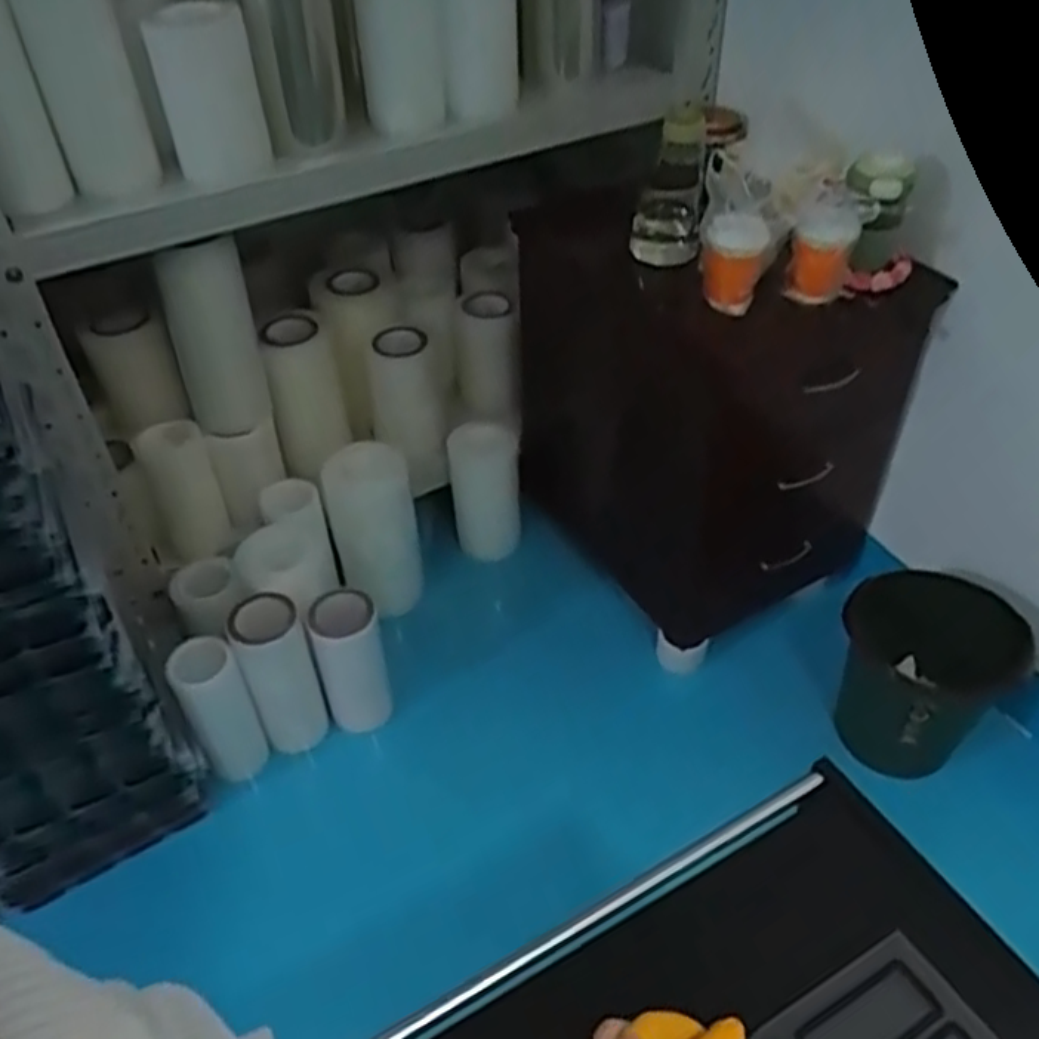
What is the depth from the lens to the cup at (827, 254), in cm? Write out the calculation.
Edges: (836, 205), (803, 303)
Actual size parallel to the image plane ≈ 14.2 cm
Size in pixels = √((836 − 803)² + (303 − 205)²) = 103 px
Focal length ≈ 900 px
Distance from the camera = focal length × actual size / size in pixels = 900 × 14.2 / 103 = 124.1 cm
